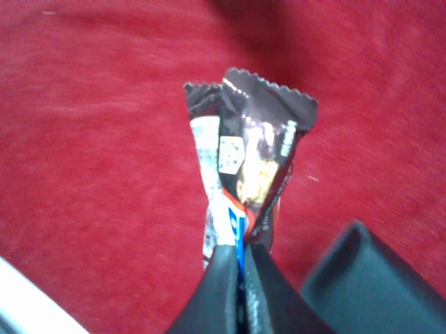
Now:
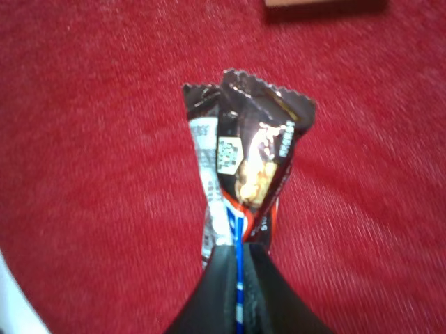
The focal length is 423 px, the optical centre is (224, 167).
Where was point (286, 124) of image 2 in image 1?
moved
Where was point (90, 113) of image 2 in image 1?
out of view
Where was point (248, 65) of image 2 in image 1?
out of view
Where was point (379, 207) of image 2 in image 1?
[144, 28]
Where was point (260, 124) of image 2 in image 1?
moved
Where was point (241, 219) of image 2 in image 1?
moved
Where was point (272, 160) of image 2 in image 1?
moved
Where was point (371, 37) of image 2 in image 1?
out of view
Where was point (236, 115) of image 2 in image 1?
moved
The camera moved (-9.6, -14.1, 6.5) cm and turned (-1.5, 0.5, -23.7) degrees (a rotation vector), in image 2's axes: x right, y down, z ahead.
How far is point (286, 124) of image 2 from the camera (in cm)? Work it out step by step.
Same point in image 1: it moved, so can't triangulate
Depth ≈ 11.7 cm
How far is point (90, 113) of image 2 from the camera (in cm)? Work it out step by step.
Same point in image 1: out of view, so can't triangulate
Depth ≈ 24.6 cm
